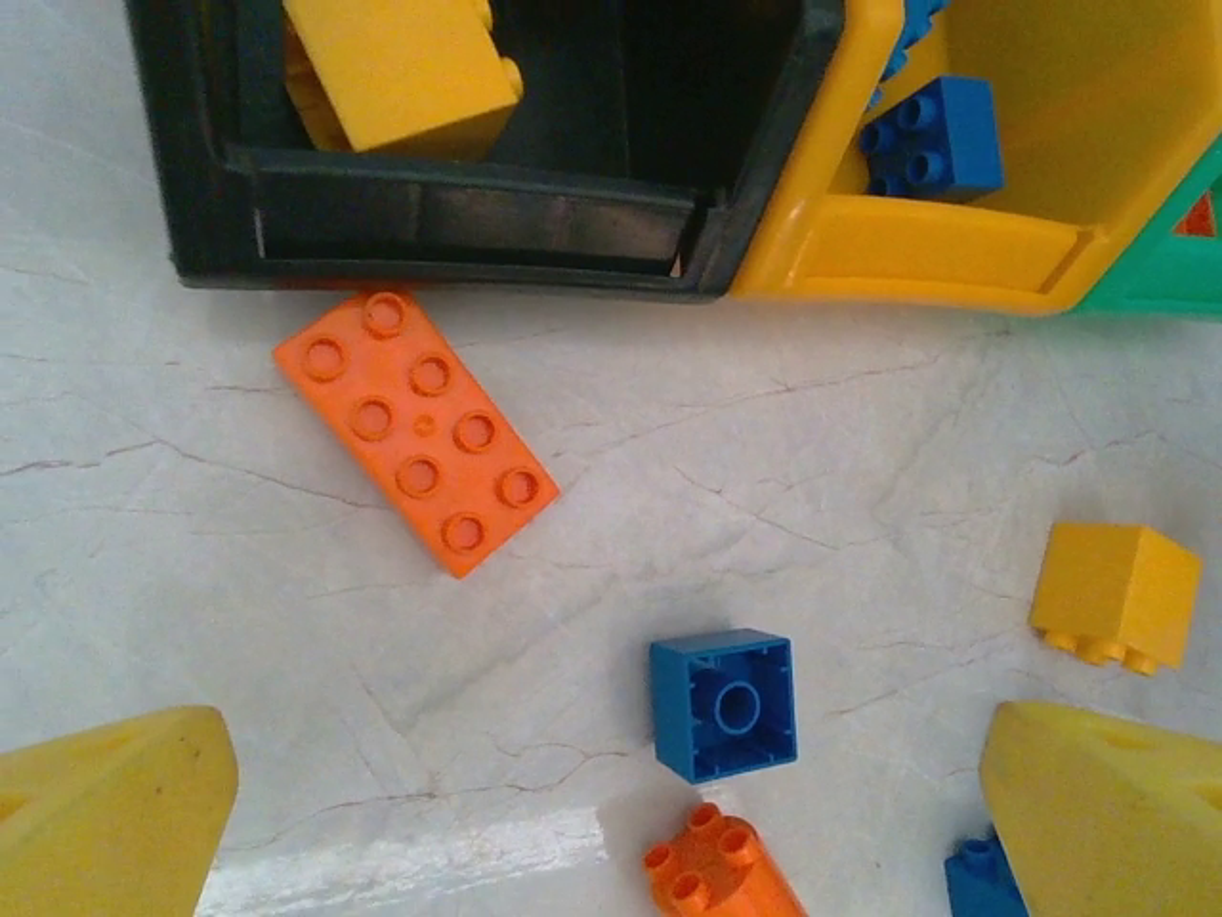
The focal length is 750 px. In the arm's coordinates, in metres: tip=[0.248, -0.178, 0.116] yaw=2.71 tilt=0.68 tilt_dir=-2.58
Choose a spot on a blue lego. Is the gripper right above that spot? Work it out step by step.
Blue lego: pixel (722, 686)
Going straight down, the gripper lands at: (439, 643)
Offset right in the image ~ 0.066 m
Offset up in the image ~ -0.012 m
Image right, in the arm's axes = (cos(yaw), sin(yaw)) = (cos(2.71), sin(2.71)) = (-0.908, 0.418)
Image up, in the arm's axes = (-sin(yaw), cos(yaw)) = (-0.418, -0.908)
Move = offset right * image right + offset up * image up = 0.066 * (-0.908, 0.418) + (-0.012) * (-0.418, -0.908) = (-0.055, 0.038) m
Goal = tip + move = (0.248, -0.178) + (-0.055, 0.038) = (0.193, -0.140) m
Distance to move = sqrt((-0.055)**2 + 0.038**2) = 0.067 m
Lined up (within 0.02 m)? 0.067 >= 0.02, so no
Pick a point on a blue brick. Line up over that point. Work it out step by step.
Blue brick: pixel (982, 887)
Going straight down, the gripper lands at: (439, 643)
Offset right in the image ~ 0.162 m
Offset up in the image ~ -0.081 m
Image right, in the arm's axes = (cos(yaw), sin(yaw)) = (cos(2.71), sin(2.71)) = (-0.908, 0.418)
Image up, in the arm's axes = (-sin(yaw), cos(yaw)) = (-0.418, -0.908)
Move = offset right * image right + offset up * image up = 0.162 * (-0.908, 0.418) + (-0.081) * (-0.418, -0.908) = (-0.113, 0.141) m
Goal = tip + move = (0.248, -0.178) + (-0.113, 0.141) = (0.135, -0.037) m
Distance to move = sqrt((-0.113)**2 + 0.141**2) = 0.181 m
Lined up to begin with (within 0.02 m)? 0.181 >= 0.02, so no
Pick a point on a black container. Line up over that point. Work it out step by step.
Black container: pixel (625, 85)
Going straight down, the gripper lands at: (439, 643)
Offset right in the image ~ 0.046 m
Offset up in the image ~ 0.150 m
Image right, in the arm's axes = (cos(yaw), sin(yaw)) = (cos(2.71), sin(2.71)) = (-0.908, 0.418)
Image up, in the arm's axes = (-sin(yaw), cos(yaw)) = (-0.418, -0.908)
Move = offset right * image right + offset up * image up = 0.046 * (-0.908, 0.418) + 0.150 * (-0.418, -0.908) = (-0.104, -0.117) m
Goal = tip + move = (0.248, -0.178) + (-0.104, -0.117) = (0.144, -0.295) m
Distance to move = sqrt((-0.104)**2 + (-0.117)**2) = 0.157 m
Lined up to begin with (within 0.02 m)? 0.157 >= 0.02, so no
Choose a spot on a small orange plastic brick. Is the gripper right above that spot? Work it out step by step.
Small orange plastic brick: pixel (371, 363)
Going straight down, the gripper lands at: (439, 643)
Offset right in the image ~ -0.020 m
Offset up in the image ~ 0.063 m
Image right, in the arm's axes = (cos(yaw), sin(yaw)) = (cos(2.71), sin(2.71)) = (-0.908, 0.418)
Image up, in the arm's axes = (-sin(yaw), cos(yaw)) = (-0.418, -0.908)
Move = offset right * image right + offset up * image up = -0.020 * (-0.908, 0.418) + 0.063 * (-0.418, -0.908) = (-0.008, -0.066) m
Goal = tip + move = (0.248, -0.178) + (-0.008, -0.066) = (0.240, -0.244) m
Distance to move = sqrt((-0.008)**2 + (-0.066)**2) = 0.066 m
Lined up (within 0.02 m)? 0.066 >= 0.02, so no
